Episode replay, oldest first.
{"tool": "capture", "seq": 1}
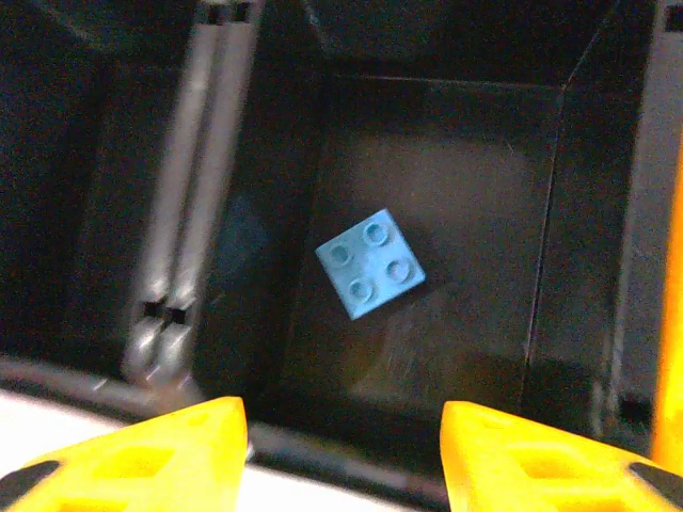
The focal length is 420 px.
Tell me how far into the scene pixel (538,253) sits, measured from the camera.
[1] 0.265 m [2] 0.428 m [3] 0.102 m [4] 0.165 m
[4] 0.165 m
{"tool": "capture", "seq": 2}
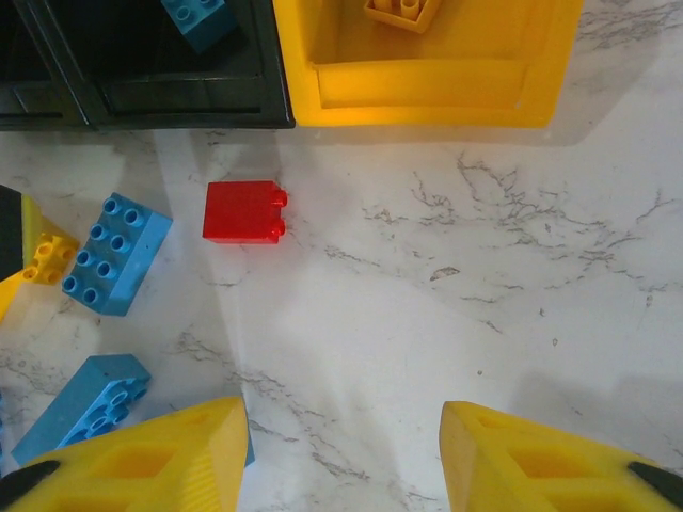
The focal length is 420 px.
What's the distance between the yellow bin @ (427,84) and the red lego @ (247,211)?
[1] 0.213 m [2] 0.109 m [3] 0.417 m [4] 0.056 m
[2] 0.109 m
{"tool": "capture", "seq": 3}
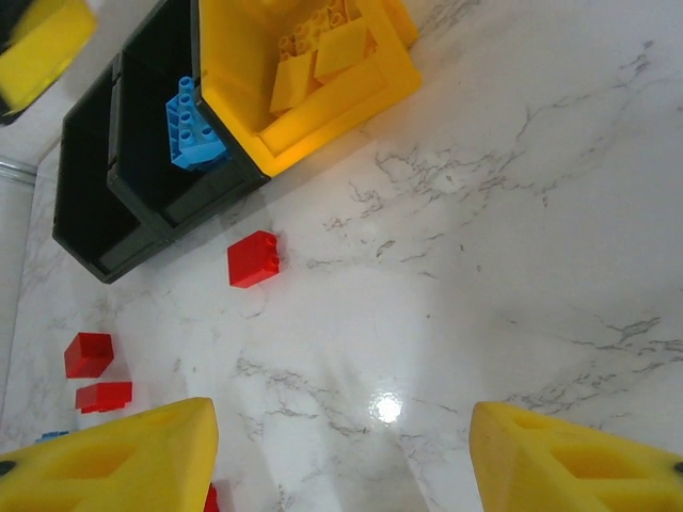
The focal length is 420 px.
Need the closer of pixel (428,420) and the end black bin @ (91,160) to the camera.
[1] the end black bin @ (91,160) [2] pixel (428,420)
[2] pixel (428,420)
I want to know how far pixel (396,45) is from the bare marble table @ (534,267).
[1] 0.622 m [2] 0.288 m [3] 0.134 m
[3] 0.134 m
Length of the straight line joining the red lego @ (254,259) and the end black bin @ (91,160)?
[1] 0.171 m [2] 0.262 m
[2] 0.262 m
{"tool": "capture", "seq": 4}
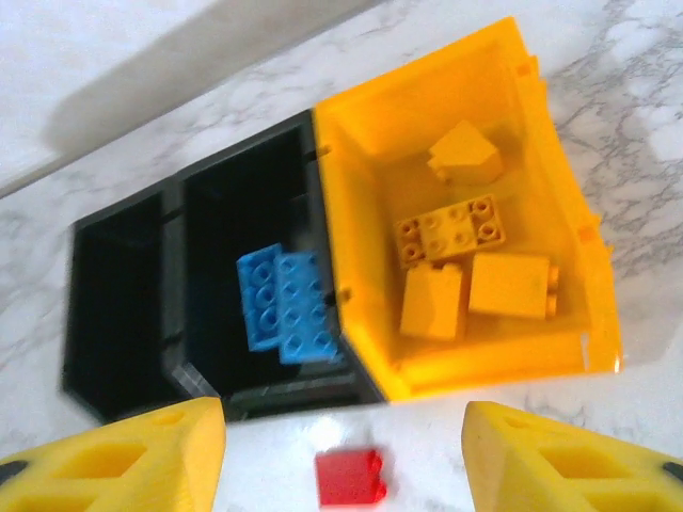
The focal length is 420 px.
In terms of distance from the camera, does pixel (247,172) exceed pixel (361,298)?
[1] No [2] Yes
[2] Yes
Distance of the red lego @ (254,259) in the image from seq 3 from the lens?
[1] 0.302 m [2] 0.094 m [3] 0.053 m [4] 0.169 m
[1] 0.302 m
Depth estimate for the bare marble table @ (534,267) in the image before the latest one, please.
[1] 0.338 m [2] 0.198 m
[2] 0.198 m
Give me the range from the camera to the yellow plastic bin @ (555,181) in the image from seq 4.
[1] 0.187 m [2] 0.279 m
[1] 0.187 m
